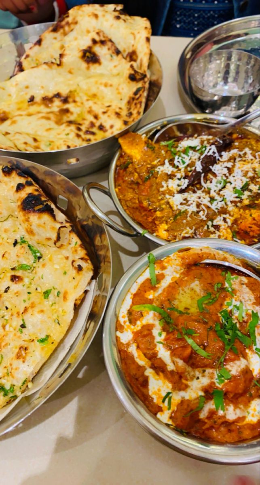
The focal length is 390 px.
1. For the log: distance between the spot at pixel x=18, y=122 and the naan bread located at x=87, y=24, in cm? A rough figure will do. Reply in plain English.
The vector from the spot at pixel x=18, y=122 to the naan bread located at x=87, y=24 has a length of 15 centimetres.
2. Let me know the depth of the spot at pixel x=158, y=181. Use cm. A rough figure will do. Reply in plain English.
The depth at the spot at pixel x=158, y=181 is 38 centimetres.
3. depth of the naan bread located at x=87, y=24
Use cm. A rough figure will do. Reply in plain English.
Looking through the camera, the naan bread located at x=87, y=24 is about 45 centimetres away.
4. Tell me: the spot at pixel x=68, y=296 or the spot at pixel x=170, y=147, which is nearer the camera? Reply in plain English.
Comparing the spot at pixel x=68, y=296 and the spot at pixel x=170, y=147, the smaller distance from the camera belongs to the spot at pixel x=68, y=296.
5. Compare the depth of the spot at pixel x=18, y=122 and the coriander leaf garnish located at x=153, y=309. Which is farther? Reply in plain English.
Of the spot at pixel x=18, y=122 and the coriander leaf garnish located at x=153, y=309, the camera is farther from the spot at pixel x=18, y=122.
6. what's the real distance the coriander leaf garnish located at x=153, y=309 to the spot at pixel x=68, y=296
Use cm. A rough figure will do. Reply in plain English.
distance from the coriander leaf garnish located at x=153, y=309 to the spot at pixel x=68, y=296 is roughly 7 centimetres
